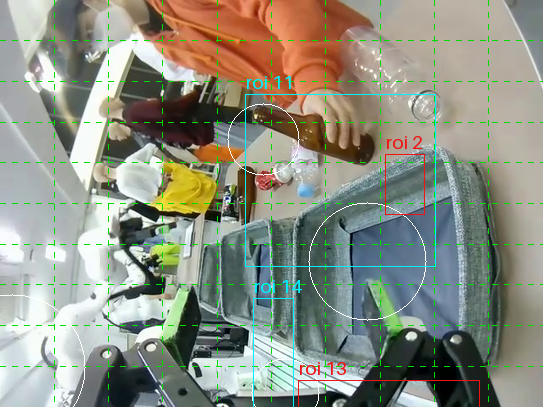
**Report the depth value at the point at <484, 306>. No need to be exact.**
It's 0.21 metres away.

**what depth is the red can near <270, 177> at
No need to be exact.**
Depth: 0.74 metres.

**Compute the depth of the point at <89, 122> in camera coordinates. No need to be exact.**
I'd estimate 4.94 metres.

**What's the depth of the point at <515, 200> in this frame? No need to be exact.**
I'd estimate 0.24 metres.

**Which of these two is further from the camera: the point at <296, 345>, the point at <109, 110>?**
the point at <109, 110>

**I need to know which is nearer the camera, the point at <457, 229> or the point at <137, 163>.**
the point at <457, 229>

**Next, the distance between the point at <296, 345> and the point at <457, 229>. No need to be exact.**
My estimate is 0.30 metres.

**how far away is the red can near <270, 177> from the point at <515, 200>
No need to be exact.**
It comes to 0.57 metres.

